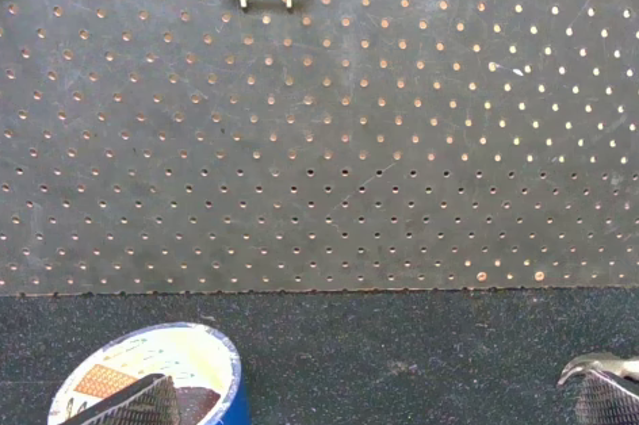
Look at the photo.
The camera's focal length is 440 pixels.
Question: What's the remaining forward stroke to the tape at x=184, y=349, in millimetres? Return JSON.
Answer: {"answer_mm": 126}

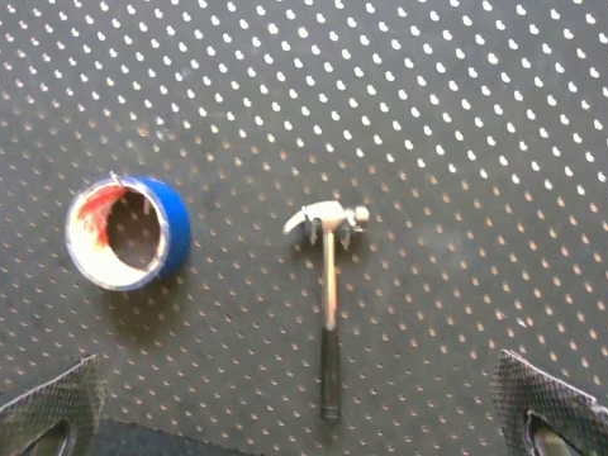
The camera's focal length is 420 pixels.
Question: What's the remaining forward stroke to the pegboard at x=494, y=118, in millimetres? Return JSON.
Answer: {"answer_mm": 262}

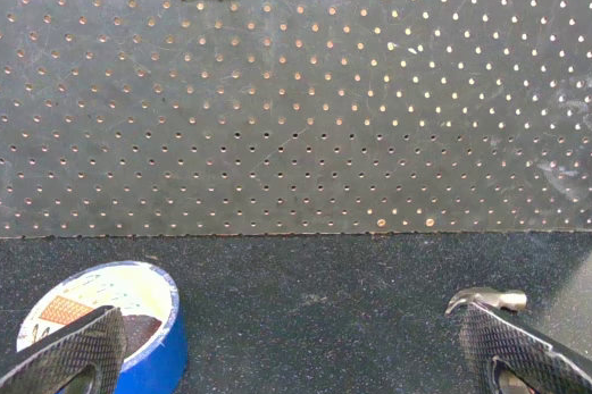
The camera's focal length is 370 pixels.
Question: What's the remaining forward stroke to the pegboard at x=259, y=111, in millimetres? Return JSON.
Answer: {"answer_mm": 241}

